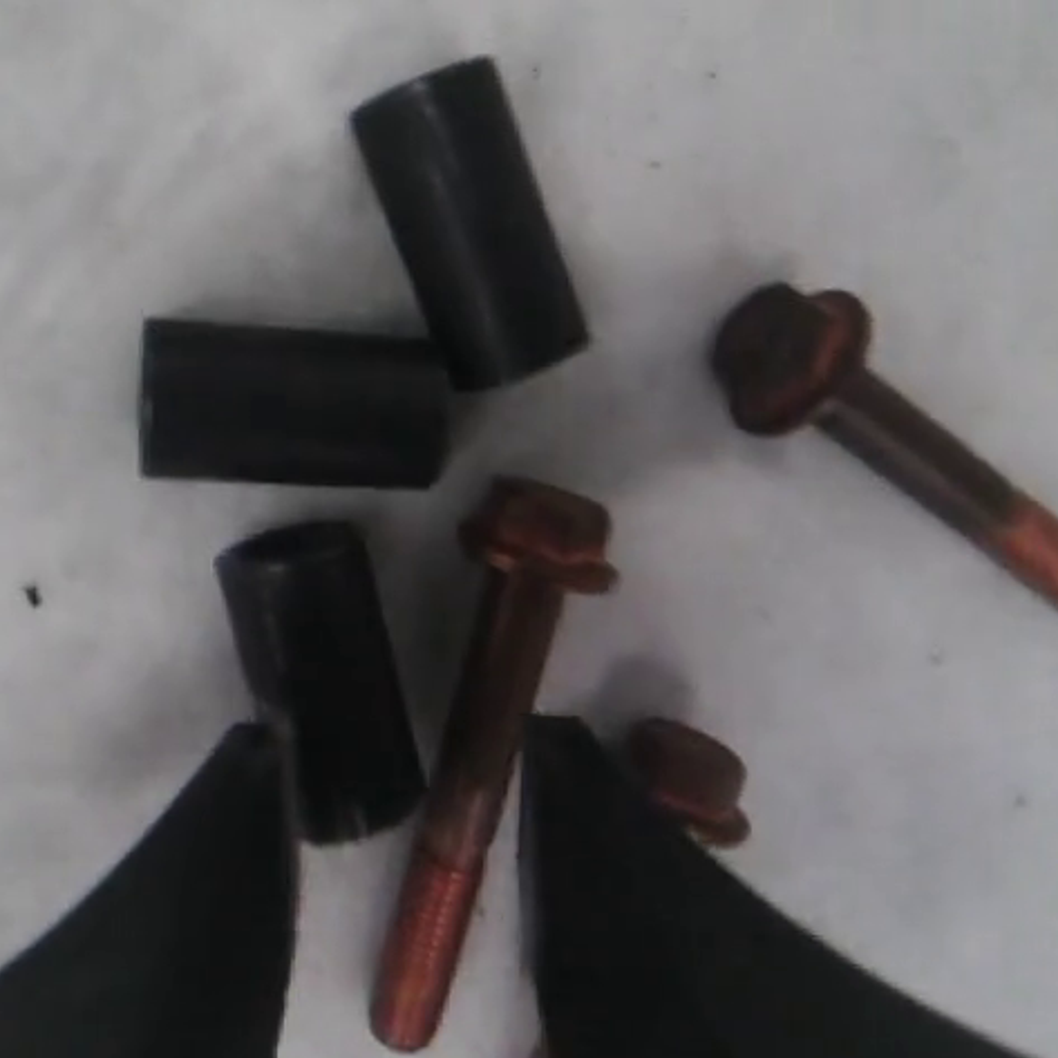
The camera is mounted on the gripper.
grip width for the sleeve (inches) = 0.7
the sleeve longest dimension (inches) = 1.5
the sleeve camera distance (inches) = 5.0
